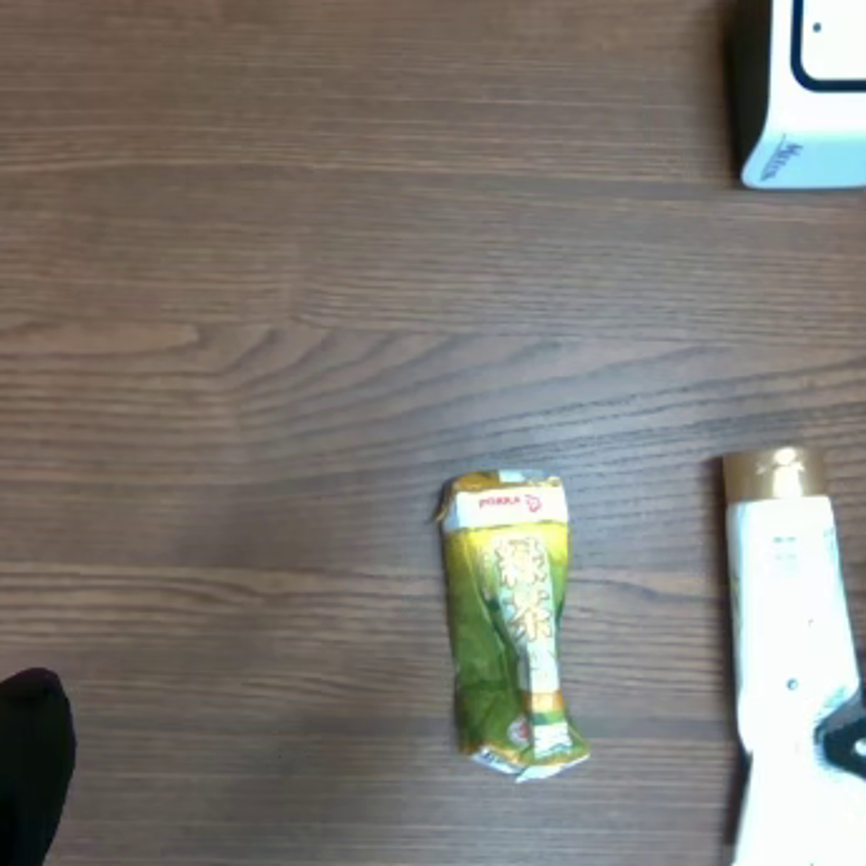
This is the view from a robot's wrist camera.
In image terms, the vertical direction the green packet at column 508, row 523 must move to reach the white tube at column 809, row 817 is down.
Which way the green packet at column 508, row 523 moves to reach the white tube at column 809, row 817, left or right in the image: right.
